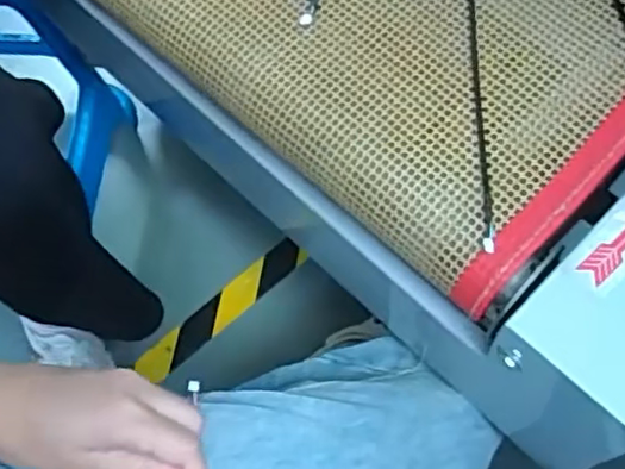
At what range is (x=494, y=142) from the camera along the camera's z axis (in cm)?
43.8

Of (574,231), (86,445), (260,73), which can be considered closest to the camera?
(86,445)

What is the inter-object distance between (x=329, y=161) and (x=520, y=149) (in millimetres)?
111

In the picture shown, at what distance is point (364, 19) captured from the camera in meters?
0.477

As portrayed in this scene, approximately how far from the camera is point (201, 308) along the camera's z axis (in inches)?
39.88

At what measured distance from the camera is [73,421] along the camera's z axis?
1.171 feet

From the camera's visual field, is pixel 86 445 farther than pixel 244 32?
No

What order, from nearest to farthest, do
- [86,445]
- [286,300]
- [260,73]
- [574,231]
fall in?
[86,445], [574,231], [260,73], [286,300]

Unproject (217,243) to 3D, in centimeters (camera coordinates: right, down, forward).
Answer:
(-13.3, 1.3, 107.2)

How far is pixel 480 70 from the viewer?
1.504 feet

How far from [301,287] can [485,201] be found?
0.622 meters

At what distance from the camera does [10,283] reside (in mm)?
619

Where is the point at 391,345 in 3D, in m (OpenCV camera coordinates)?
(0.062, 0.087, 0.596)

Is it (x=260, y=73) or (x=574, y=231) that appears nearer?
(x=574, y=231)

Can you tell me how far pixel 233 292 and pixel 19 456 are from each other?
667 mm

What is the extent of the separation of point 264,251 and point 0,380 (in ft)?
2.237

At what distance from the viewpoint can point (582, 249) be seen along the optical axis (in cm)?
39.0

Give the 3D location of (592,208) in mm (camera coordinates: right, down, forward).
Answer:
(152, -14, 411)

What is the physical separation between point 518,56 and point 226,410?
290mm

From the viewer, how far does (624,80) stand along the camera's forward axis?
1.466ft

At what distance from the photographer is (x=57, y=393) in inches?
14.45

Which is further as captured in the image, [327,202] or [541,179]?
[327,202]

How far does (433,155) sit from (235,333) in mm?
621
